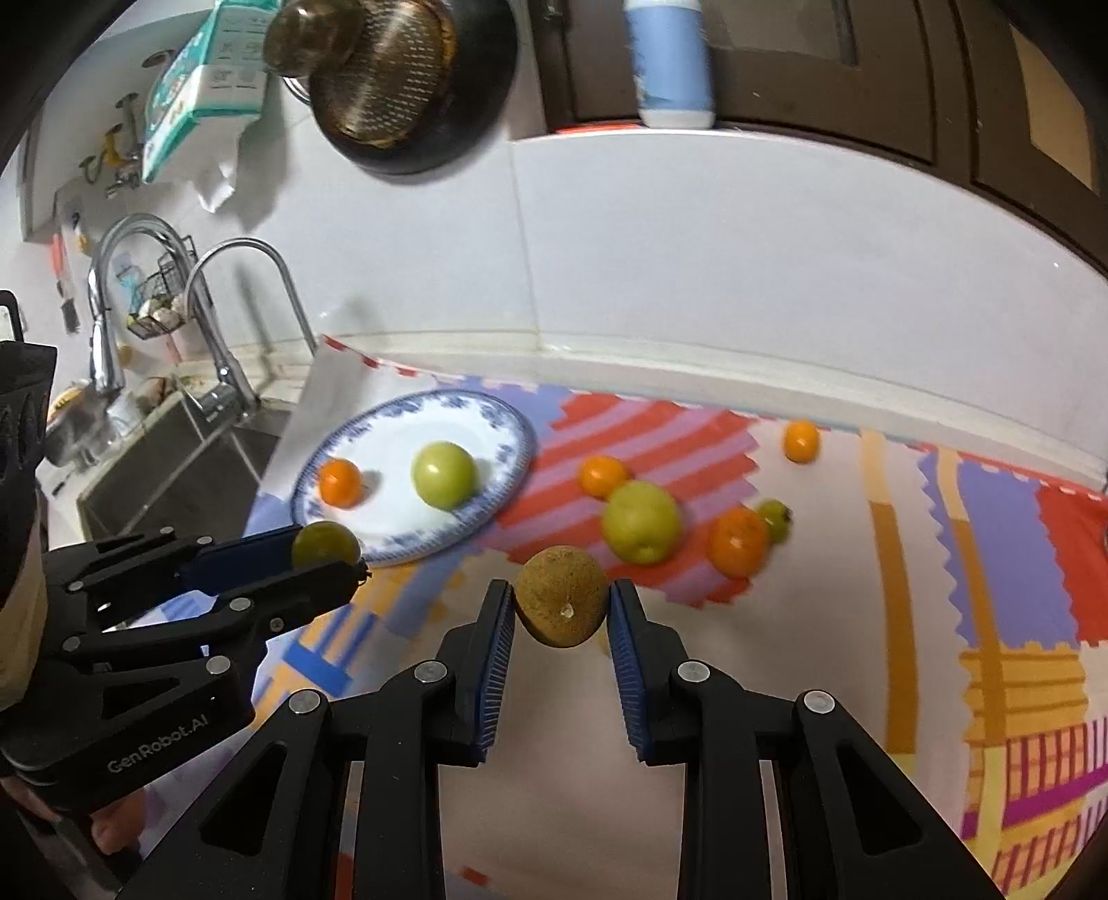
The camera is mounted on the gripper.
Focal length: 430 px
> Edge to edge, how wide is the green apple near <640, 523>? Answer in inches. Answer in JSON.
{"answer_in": 1.9}
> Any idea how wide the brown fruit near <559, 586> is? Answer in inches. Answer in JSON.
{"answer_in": 1.0}
